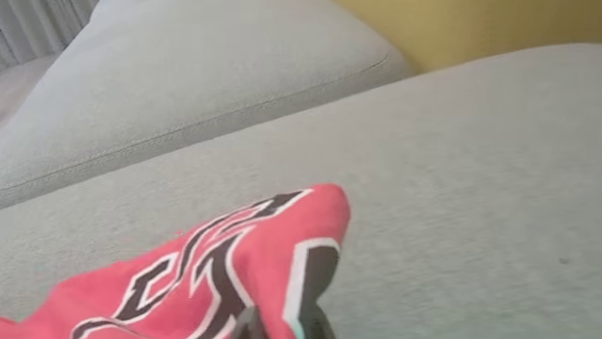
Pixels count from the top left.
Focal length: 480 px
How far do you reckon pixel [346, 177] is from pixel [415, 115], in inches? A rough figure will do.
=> about 3 inches
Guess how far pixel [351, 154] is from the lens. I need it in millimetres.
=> about 285 millimetres
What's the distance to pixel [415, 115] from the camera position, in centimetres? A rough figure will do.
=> about 32 centimetres
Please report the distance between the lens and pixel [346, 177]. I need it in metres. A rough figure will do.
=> about 0.26 metres
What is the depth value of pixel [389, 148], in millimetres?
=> about 281 millimetres
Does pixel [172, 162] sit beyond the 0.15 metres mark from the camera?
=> yes
